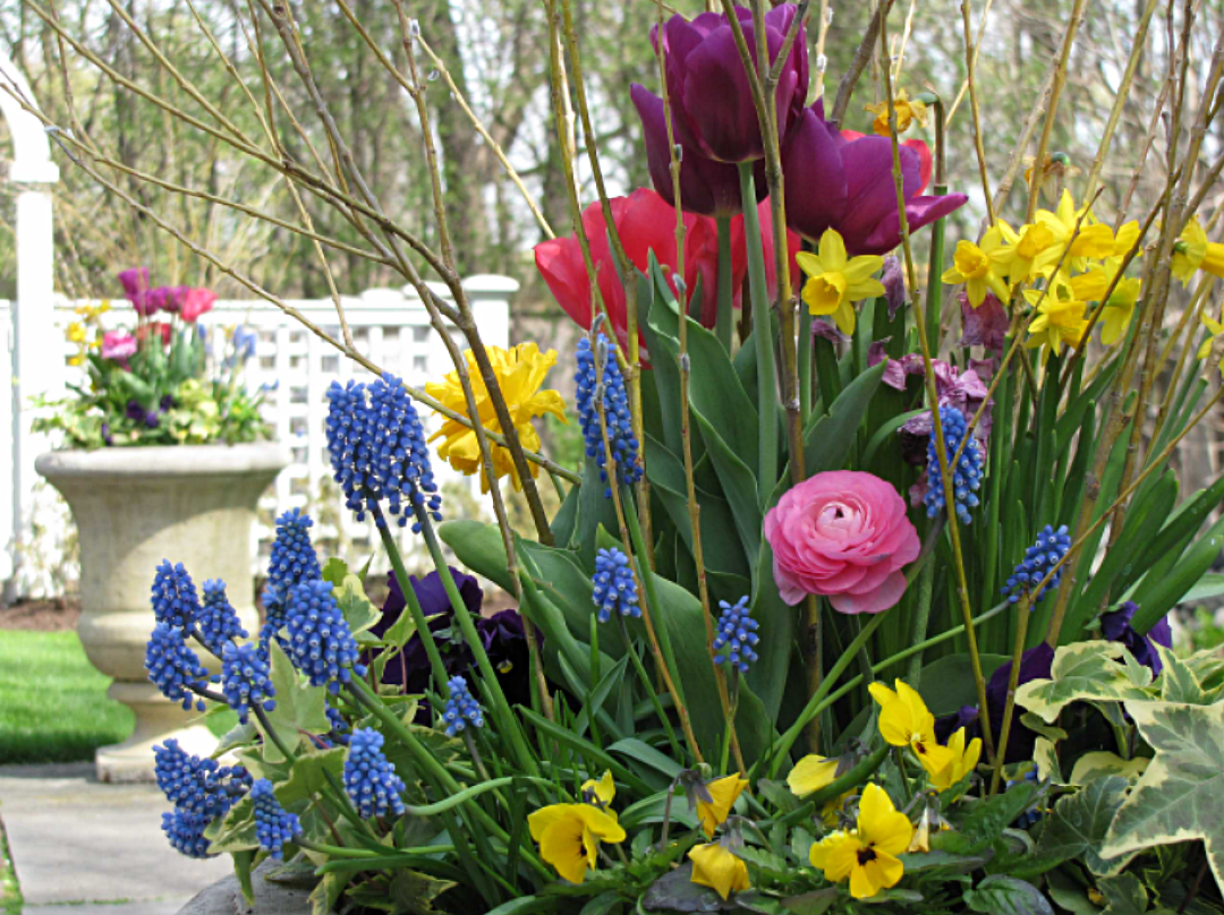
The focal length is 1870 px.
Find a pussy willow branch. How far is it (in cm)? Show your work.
Location: (934, 404)
Edges: (885, 18), (989, 752)
Size in the image = sqrt((989 - 885)^2 + (752 - 18)^2) = 741 px
True size ≈ 44.2 cm
Depth = focal length * true size / size in the image = 1870 * 44.2 / 741 = 111.5 cm
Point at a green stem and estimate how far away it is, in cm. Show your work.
Location: (762, 338)
Edges: (749, 162), (766, 499)
Size in the image = sqrt((766 - 749)^2 + (499 - 162)^2) = 337 px
True size ≈ 20.8 cm
Depth = focal length * true size / size in the image = 1870 * 20.8 / 337 = 115.4 cm
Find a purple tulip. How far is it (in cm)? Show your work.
Location: (853, 187)
Edges: (782, 153), (932, 222)
Size in the image = sqrt((932 - 782)^2 + (222 - 153)^2) = 165 px
True size ≈ 10.2 cm
Depth = focal length * true size / size in the image = 1870 * 10.2 / 165 = 115.6 cm
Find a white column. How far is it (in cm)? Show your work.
Location: (31, 357)
Edges: (13, 596), (52, 167)
Size in the image = sqrt((52 - 13)^2 + (596 - 167)^2) = 431 px
True size ≈ 92.7 cm
Depth = focal length * true size / size in the image = 1870 * 92.7 / 431 = 402.2 cm
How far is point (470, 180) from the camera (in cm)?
551.3
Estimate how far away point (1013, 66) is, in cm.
480.3
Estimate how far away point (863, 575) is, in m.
1.134
